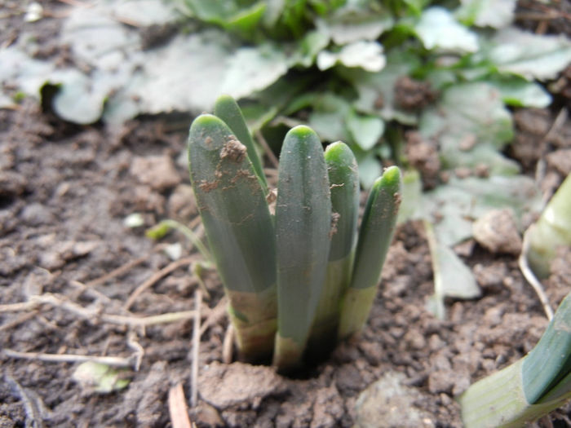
**Question:** How wide must the gripper open to fit around the cluster of shoots located at 291,240 in meters? Tell me briefly.
**Answer:** Close to 0.043m.

**Question:** Work out how long the green plant leaf located at 301,240 is. Report lengths in meters. Tell me briefly.
**Answer:** 0.052m, roughly.

**Question:** I'm curious how wide the green plant leaf located at 301,240 is. Report lengths in meters. Tell me briefly.
**Answer:** About 0.011m across.

**Question:** Okay, and how long is the small stone located at 238,384 in meters? Tell me briefly.
**Answer:** I'd guess 0.022m.

**Question:** What's the green leaf blade located at 235,231's width in meters? Tell me briefly.
**Answer:** My estimate is 0.014m.

**Question:** What distance is there between the dry twig located at 71,358 and the green plant leaf located at 301,240 in meters? Tell me briefly.
**Answer:** Around 0.077m, point to point.

